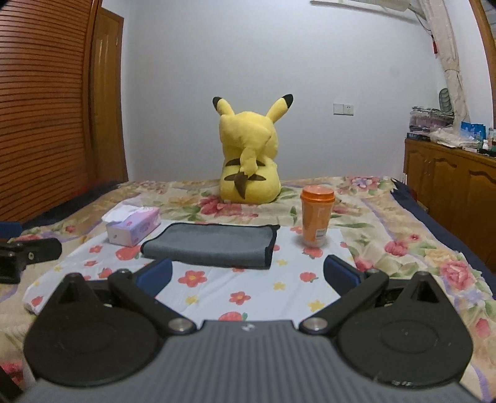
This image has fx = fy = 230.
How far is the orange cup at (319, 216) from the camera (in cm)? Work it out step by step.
Real span ≈ 6.4 cm
Edge pixels: (302, 216), (330, 216)
Apparent span = 330 − 302 = 28 px
Distance = focal length × real span / apparent span = 230 × 6.4 / 28 = 52.6 cm
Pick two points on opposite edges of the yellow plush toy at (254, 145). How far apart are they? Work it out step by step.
Real span ≈ 35.1 cm
Edge pixels: (253, 112), (257, 203)
Apparent span = √((257 − 253)² + (203 − 112)²) = 91 px
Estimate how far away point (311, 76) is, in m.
1.56
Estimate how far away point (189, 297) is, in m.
0.36
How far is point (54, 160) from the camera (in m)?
0.70
